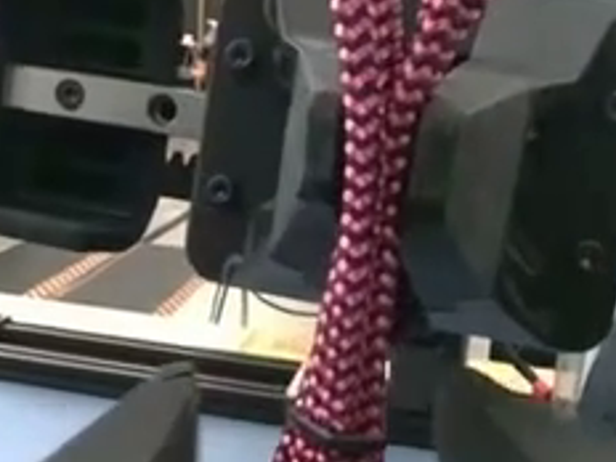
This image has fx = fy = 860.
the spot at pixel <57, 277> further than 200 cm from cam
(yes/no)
yes

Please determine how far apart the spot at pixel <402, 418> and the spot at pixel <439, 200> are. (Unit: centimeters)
46.2 cm

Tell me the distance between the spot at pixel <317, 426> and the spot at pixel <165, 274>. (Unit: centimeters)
347.1 cm

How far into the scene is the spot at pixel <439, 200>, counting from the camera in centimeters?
9.3 cm

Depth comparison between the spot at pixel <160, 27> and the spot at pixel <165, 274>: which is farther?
the spot at pixel <165, 274>

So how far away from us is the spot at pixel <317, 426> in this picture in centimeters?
10.0 cm

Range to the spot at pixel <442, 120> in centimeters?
9.4 cm

